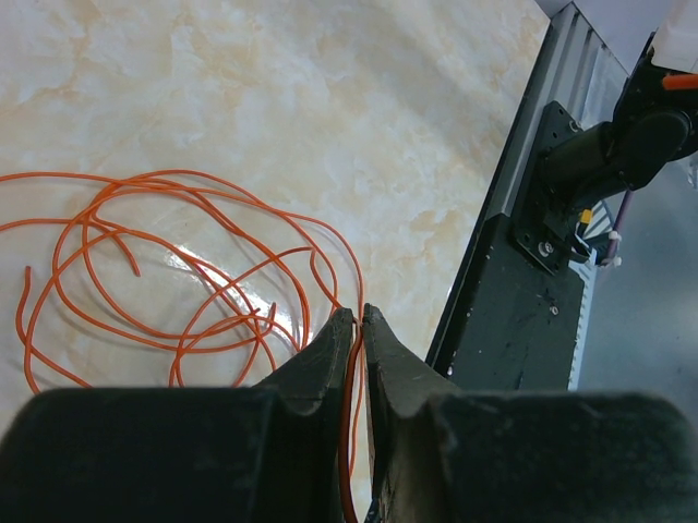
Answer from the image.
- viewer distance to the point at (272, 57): 10.9 in
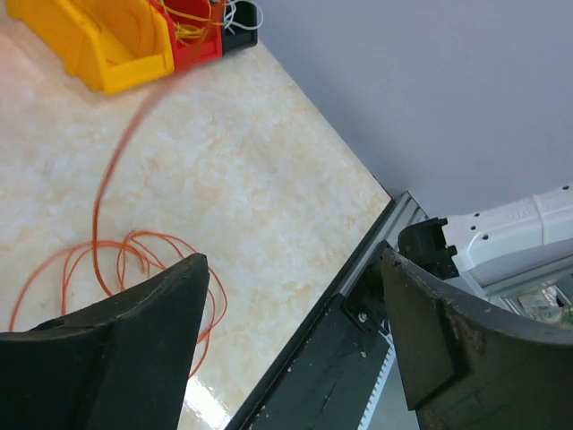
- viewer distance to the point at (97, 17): 19.1 in
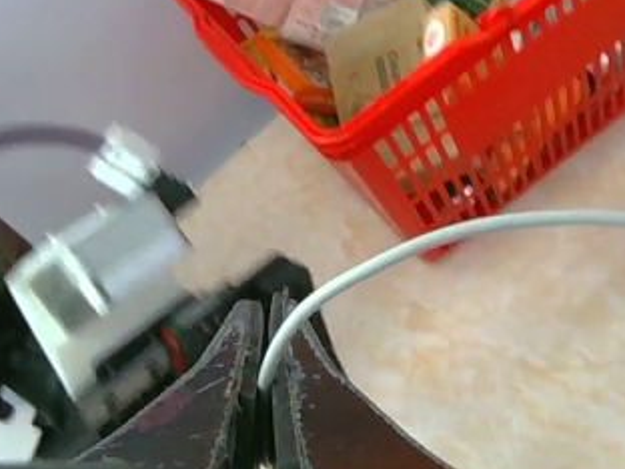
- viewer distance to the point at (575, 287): 26.2 in
